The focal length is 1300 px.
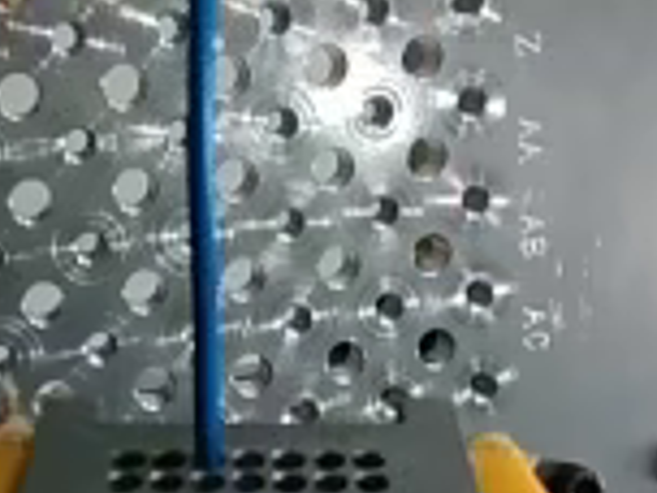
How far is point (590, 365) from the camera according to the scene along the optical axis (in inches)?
11.23

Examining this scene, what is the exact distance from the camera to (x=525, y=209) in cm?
27.5

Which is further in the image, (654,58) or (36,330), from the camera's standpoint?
(654,58)

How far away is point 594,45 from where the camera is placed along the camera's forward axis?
0.273 metres

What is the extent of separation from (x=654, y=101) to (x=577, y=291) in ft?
0.140

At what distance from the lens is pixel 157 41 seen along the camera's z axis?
0.246 m

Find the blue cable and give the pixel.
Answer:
(205, 84)

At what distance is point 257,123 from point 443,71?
40mm

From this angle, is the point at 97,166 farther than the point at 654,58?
No

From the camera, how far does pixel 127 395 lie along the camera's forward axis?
0.839 feet

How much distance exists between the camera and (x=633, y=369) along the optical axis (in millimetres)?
289

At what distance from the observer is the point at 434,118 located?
266 mm

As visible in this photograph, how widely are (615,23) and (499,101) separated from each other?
0.096 ft

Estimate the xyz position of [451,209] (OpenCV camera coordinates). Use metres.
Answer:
(0.025, -0.007, 0.270)

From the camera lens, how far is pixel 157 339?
255 millimetres

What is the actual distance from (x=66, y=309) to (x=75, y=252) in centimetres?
1.1

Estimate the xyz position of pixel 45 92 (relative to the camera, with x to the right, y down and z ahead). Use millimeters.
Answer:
(-53, -29, 242)

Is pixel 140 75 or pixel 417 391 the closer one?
pixel 140 75
